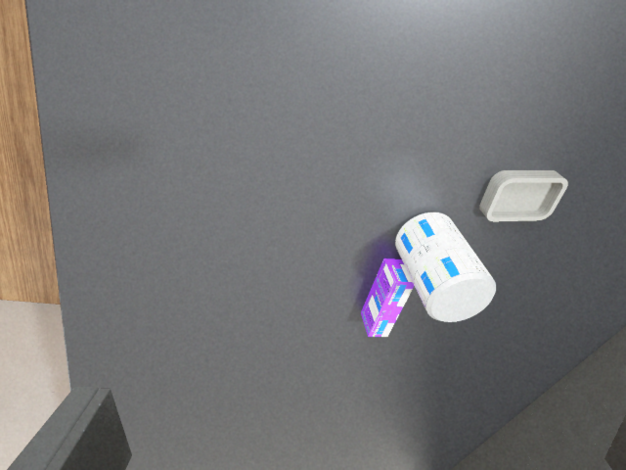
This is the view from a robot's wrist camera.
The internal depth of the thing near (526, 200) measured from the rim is 0.013m.
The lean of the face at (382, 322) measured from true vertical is 90°.
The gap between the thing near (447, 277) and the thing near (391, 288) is 0.007m.
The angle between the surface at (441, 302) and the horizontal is 0°.
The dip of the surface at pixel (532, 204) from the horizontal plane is 0°.
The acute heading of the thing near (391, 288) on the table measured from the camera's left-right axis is 78°.
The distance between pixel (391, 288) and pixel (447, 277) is 0.101m.
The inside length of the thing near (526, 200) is 0.076m.
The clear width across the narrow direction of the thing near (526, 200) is 0.048m.
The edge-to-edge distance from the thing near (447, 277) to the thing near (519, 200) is 0.036m.
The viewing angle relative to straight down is 40°.
